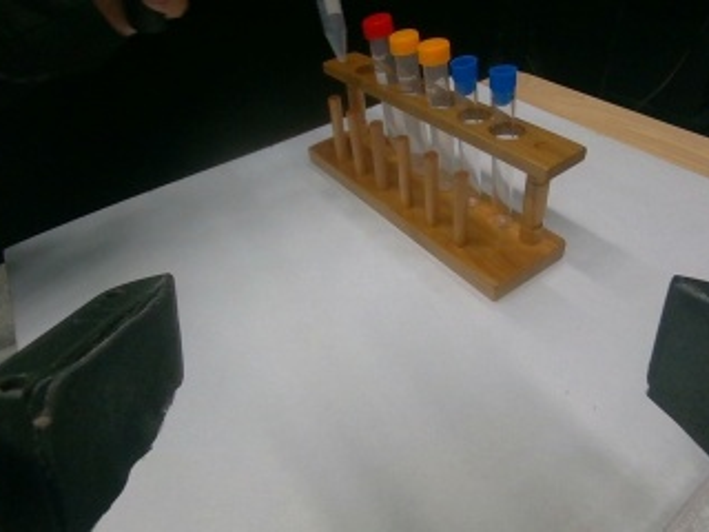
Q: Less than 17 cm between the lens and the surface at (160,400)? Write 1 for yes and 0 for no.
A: 1
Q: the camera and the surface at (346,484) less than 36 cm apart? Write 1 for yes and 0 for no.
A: 1
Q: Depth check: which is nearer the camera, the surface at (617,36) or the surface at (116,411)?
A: the surface at (116,411)
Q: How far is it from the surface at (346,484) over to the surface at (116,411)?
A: approximately 19.0 cm
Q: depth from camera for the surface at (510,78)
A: approximately 27.8 cm
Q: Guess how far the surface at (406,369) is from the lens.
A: approximately 27.9 cm
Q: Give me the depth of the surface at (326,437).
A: approximately 25.4 cm
